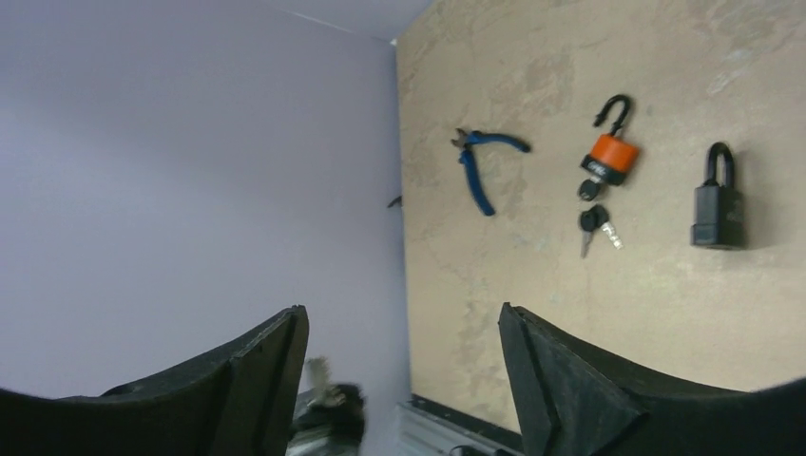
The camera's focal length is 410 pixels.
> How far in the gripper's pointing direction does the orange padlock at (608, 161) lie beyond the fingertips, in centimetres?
26.1 cm
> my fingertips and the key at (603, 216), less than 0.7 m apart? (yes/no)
yes
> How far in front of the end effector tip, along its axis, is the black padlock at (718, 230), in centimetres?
13.3 cm
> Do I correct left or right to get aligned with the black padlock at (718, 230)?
right
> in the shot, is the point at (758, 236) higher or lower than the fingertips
higher
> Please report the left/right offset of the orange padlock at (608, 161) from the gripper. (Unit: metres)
0.207 m right
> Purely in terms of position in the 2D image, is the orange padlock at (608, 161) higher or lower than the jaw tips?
higher
